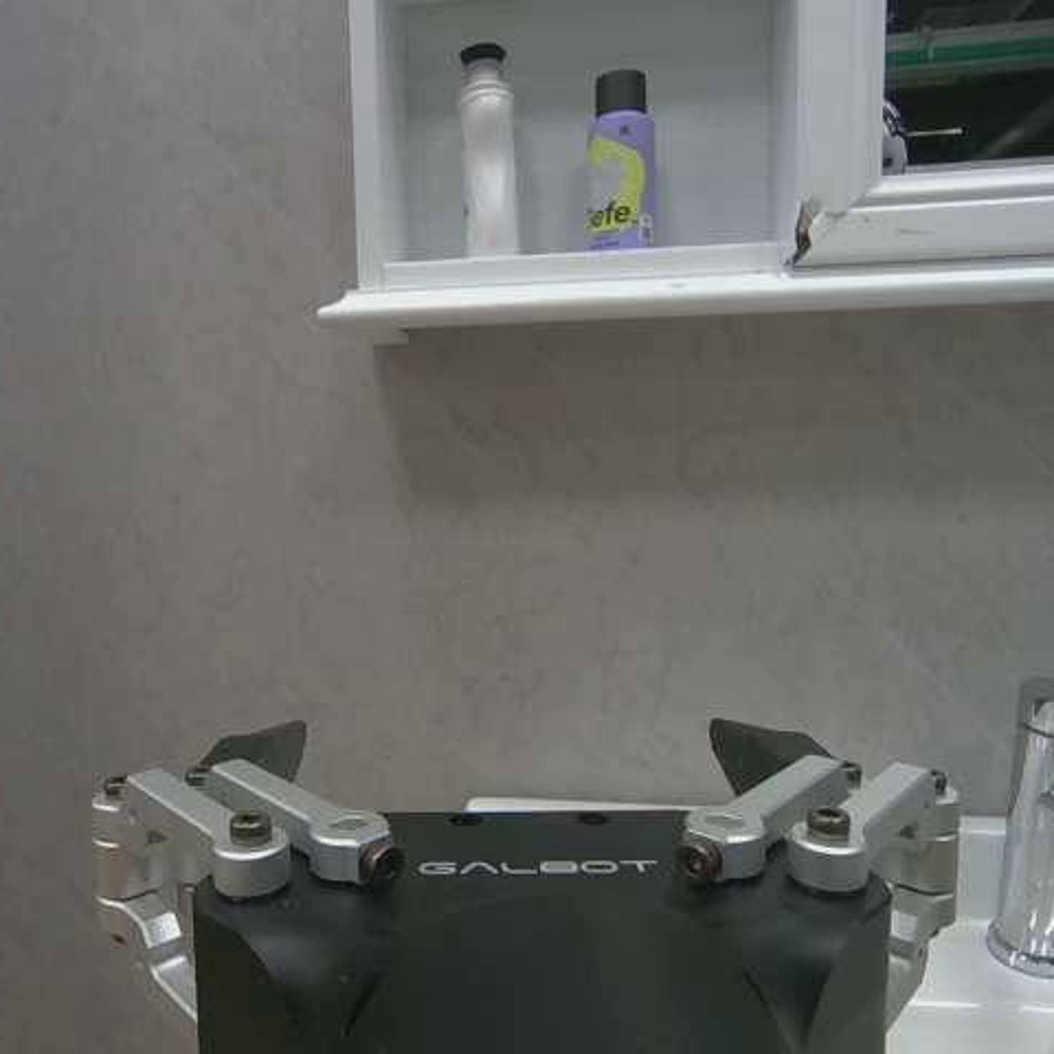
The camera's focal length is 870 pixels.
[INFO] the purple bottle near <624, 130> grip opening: 4.1 centimetres
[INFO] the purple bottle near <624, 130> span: 10.8 centimetres
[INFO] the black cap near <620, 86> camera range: 53.3 centimetres
